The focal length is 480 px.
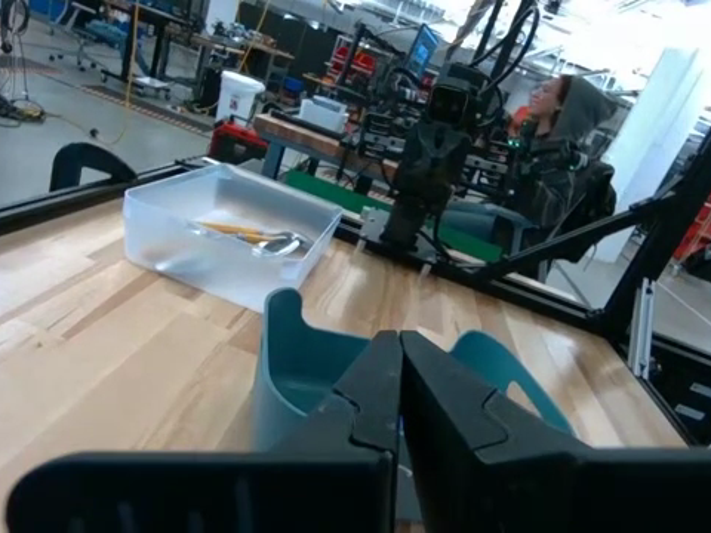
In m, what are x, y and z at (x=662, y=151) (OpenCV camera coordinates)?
(2.848, -1.063, 4.401)

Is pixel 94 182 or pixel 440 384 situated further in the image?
pixel 94 182

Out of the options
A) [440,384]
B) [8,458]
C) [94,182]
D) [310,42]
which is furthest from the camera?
[310,42]

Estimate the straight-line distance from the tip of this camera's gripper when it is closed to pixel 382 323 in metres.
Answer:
0.44

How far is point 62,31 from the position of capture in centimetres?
547.2

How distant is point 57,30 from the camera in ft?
17.98

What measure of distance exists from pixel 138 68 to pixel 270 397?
5696 mm

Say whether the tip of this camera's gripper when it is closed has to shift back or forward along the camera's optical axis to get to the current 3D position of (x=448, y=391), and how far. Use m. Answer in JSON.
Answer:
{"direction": "back", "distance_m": 0.035}

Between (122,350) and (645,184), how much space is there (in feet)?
16.86

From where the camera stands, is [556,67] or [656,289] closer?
[656,289]

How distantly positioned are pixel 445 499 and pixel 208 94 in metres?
5.59

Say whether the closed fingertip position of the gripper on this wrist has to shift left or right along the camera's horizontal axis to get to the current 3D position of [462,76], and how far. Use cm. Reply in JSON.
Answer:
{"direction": "right", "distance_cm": 12.8}

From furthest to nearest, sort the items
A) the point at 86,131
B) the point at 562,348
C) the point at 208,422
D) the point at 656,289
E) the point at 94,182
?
1. the point at 86,131
2. the point at 656,289
3. the point at 562,348
4. the point at 94,182
5. the point at 208,422

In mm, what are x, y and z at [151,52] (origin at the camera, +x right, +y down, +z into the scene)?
(-2135, -2243, 5012)

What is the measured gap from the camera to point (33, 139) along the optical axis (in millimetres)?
3211

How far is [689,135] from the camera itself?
4388 mm

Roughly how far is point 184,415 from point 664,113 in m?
5.22

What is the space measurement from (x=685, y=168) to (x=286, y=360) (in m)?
0.63

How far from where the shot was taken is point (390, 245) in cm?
75.3

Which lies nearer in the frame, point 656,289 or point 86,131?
point 656,289

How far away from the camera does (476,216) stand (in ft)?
5.98

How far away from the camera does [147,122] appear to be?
4.53 m

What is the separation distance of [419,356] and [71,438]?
0.889ft

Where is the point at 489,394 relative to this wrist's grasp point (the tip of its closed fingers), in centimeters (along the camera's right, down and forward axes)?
(1.0, 0.0, -3.6)

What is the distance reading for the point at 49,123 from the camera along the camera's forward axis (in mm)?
3634

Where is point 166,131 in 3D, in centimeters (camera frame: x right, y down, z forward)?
(-176.1, -126.3, 446.7)

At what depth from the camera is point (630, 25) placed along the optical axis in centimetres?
447.9
